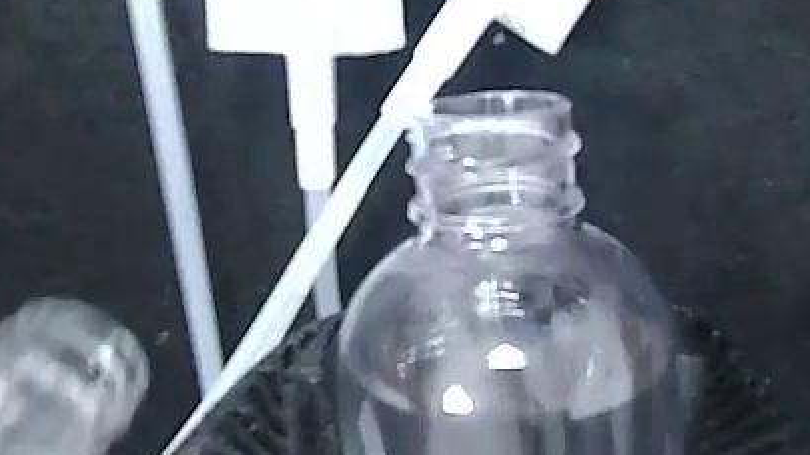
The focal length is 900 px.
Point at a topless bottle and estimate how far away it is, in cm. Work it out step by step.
Position in the image: (495, 424)
Edges: (338, 406), (693, 406)
Size in pixels = 693 - 338 = 355 px
True size ≈ 4.5 cm
Depth = focal length × true size / size in pixels = 900 × 4.5 / 355 = 11.4 cm
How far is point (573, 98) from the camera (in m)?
0.125
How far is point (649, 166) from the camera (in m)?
0.127
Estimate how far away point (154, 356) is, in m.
0.132
